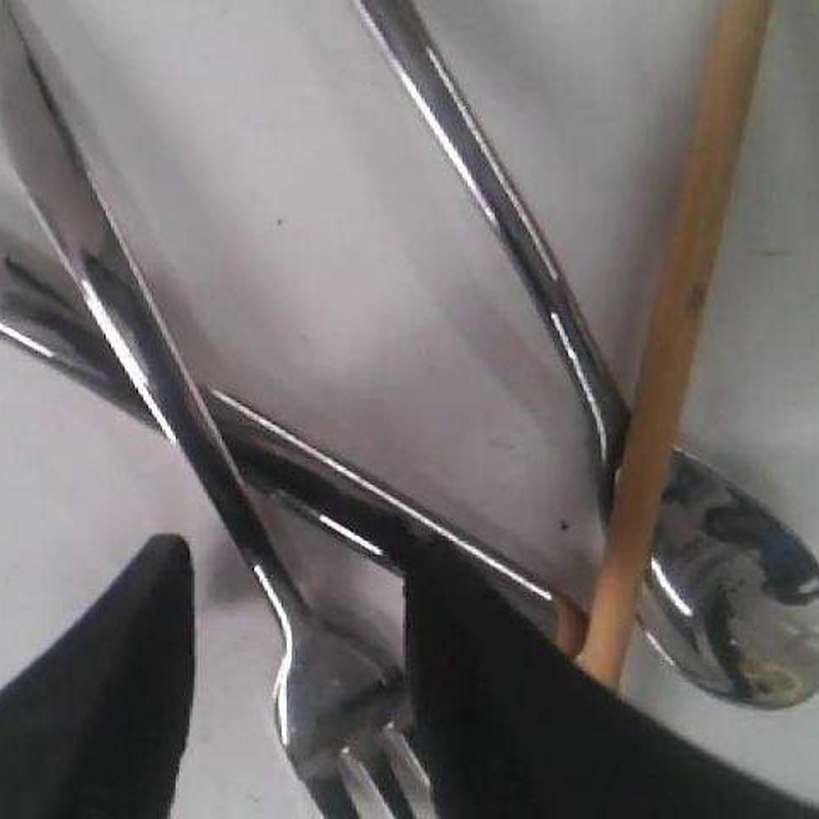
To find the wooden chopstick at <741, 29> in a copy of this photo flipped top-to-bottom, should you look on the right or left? right
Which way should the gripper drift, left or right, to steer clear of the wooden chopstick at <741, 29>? left
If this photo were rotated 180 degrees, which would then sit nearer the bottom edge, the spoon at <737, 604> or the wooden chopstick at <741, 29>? the wooden chopstick
